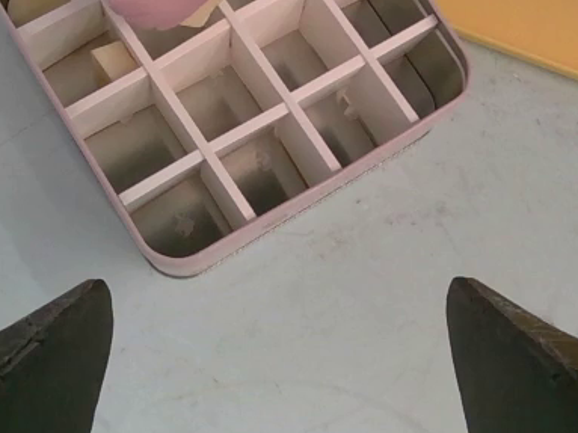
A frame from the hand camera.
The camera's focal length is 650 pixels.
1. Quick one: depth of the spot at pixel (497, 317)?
roughly 0.115 m
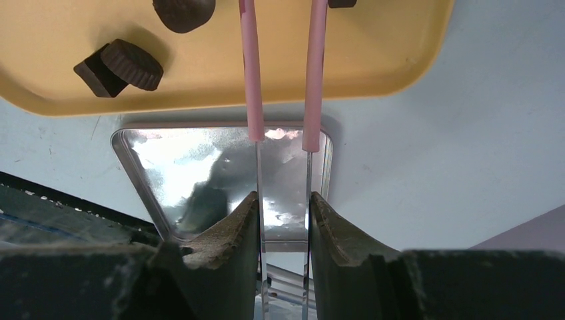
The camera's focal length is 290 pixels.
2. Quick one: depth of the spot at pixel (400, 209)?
roughly 0.310 m
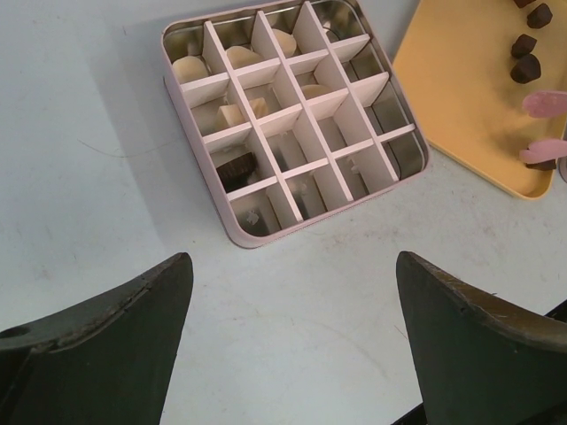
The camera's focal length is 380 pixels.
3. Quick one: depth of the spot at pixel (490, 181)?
roughly 0.401 m
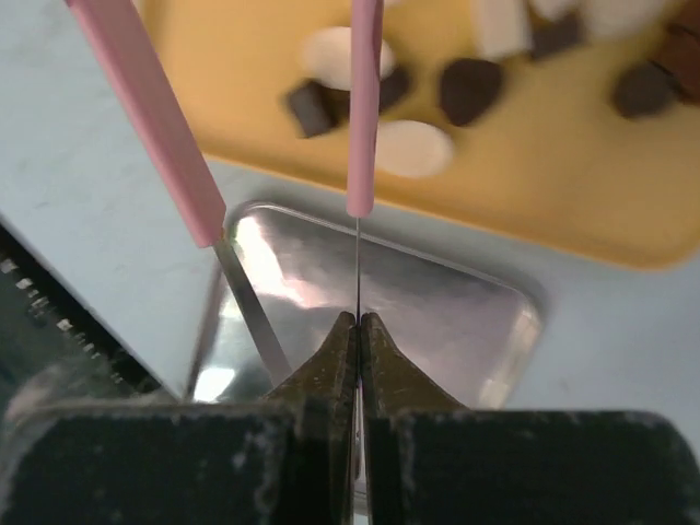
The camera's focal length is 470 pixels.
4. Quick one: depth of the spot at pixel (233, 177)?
roughly 0.259 m
